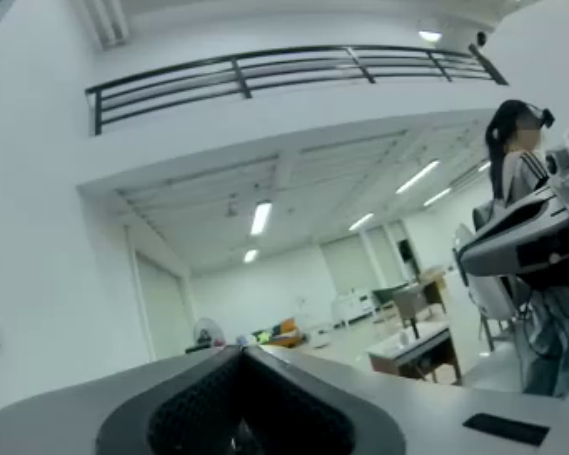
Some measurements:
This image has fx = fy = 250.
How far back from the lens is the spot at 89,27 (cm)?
210.2
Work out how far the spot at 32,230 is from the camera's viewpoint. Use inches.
38.5
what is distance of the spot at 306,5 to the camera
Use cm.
323.4
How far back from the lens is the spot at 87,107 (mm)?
2073
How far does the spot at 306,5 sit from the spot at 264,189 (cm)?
303.2
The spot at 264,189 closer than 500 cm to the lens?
Yep
